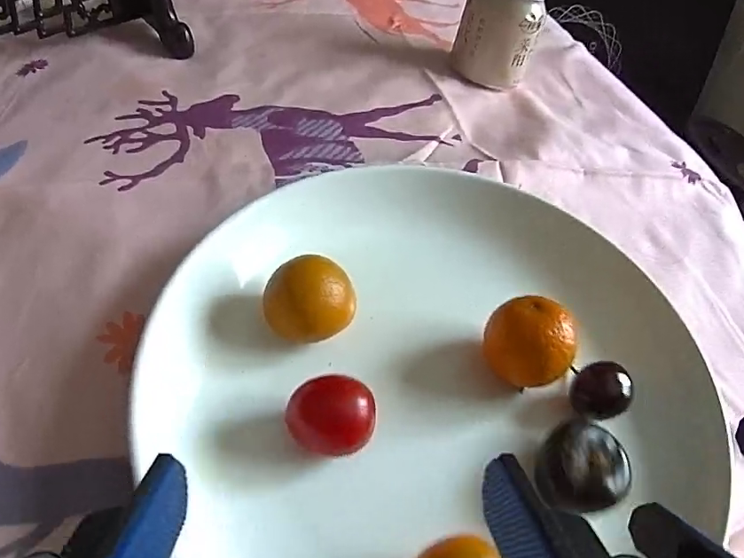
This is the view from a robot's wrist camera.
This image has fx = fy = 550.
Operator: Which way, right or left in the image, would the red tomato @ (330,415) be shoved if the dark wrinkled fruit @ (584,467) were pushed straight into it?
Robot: Left
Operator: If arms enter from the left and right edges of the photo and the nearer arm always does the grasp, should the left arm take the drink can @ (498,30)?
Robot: No
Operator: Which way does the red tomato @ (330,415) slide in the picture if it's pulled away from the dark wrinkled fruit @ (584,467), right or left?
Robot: Left
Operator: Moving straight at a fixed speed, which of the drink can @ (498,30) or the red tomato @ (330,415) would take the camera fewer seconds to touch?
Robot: The red tomato
